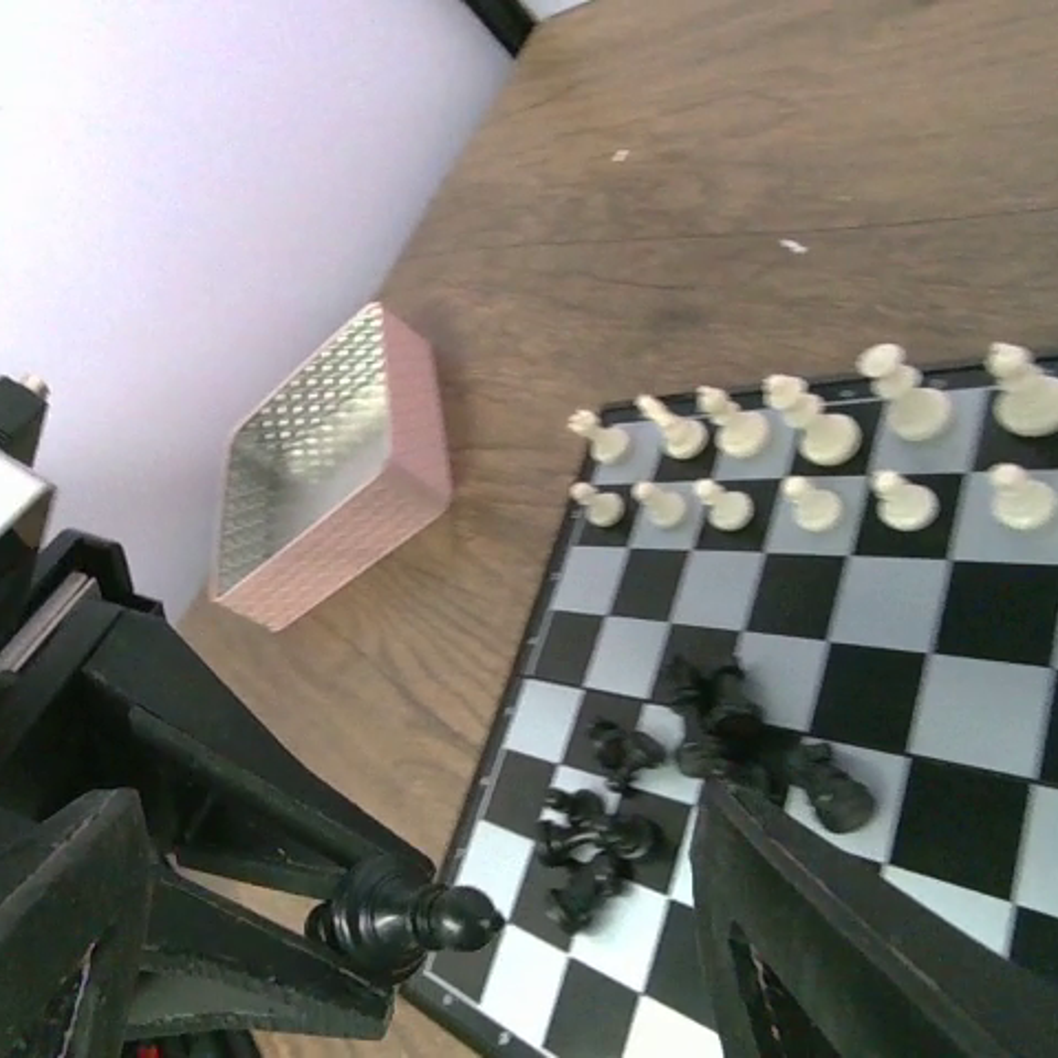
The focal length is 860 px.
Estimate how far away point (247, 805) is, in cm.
16.4
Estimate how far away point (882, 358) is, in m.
0.276
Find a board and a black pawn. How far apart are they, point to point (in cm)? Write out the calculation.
Board: pixel (942, 651), depth ≈ 25.9 cm
Black pawn: pixel (389, 915), depth ≈ 14.5 cm
Gap across the image ≈ 16.8 cm
Depth gap = 25.9 - 14.5 = 11.4 cm
Straight-line distance = √(gap across the image² + depth gap²) = √(16.8² + 11.4²) = 20.3 cm
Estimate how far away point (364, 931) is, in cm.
14.6
